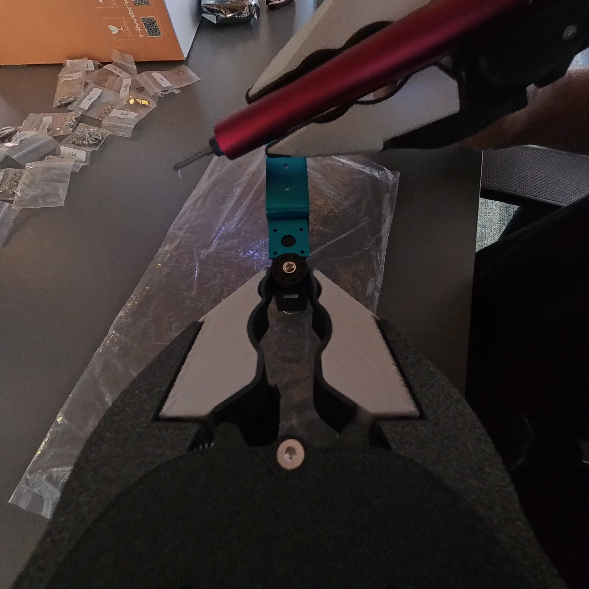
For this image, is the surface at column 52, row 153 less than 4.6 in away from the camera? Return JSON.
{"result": false}
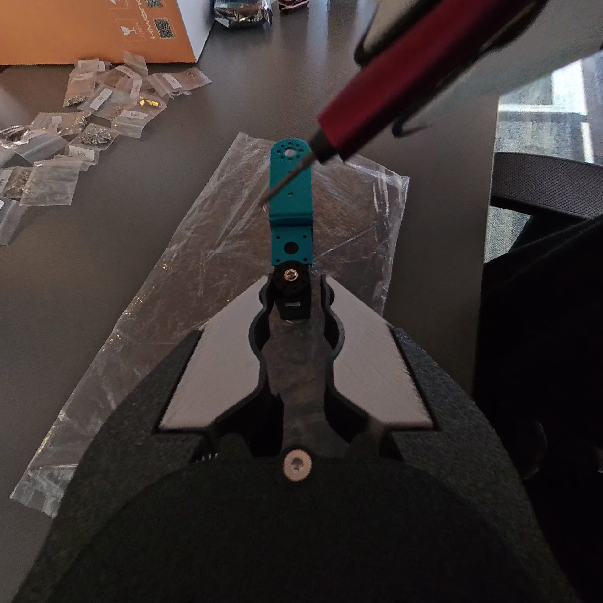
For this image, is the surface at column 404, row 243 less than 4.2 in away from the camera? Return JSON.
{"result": false}
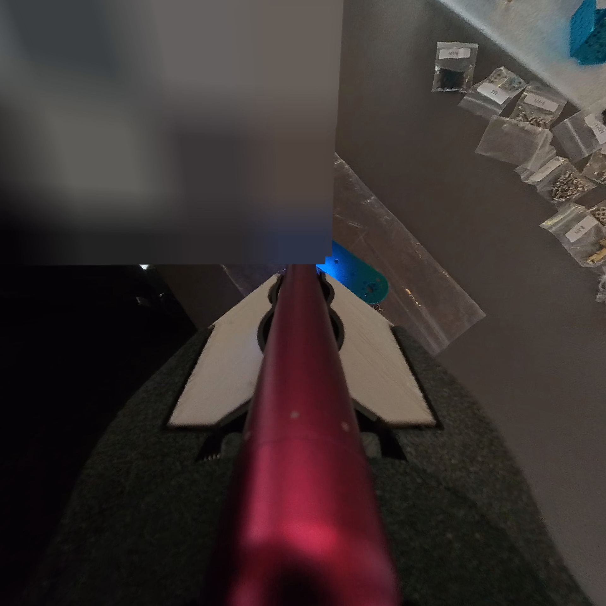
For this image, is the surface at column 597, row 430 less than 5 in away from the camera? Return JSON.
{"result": false}
